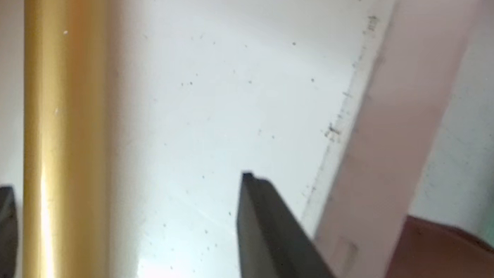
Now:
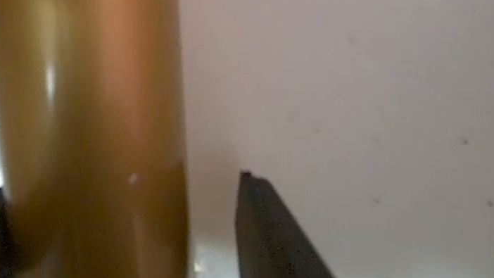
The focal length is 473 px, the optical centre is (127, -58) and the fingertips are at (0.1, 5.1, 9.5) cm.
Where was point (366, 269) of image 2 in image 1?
[248, 126]
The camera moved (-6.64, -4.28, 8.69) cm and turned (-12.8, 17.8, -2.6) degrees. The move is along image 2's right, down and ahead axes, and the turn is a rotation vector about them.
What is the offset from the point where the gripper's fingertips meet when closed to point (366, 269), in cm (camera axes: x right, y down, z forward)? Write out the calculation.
Same point in image 1: (248, 126)
Lens distortion: small
With the camera's turn undone = (248, 126) rotated by (12.8, -17.8, 2.6) degrees = (90, 10)
Disparity in x = 90 − 366 = -276 px
Pixels from centre = 90 − 127 = -37 px
Depth = (focal length × move right − pixels from centre × move ahead) / disparity = (473 × (-6.64) − (-37) × 8.69) / (-276) = (-3140.72 − (-321.53)) / (-276) = -2819.19 / (-276) = 10.2 cm
Right of the camera ≈ 5.2 cm
Down from the camera ≈ 6.6 cm
From the fingertips = (right, down, depth) − fingertips = (5.2, 6.6, 10.2) − (0.1, 5.1, 9.5) = (5.1, 1.5, 0.7) cm
If I closed now, would that point be between the fingertips? no
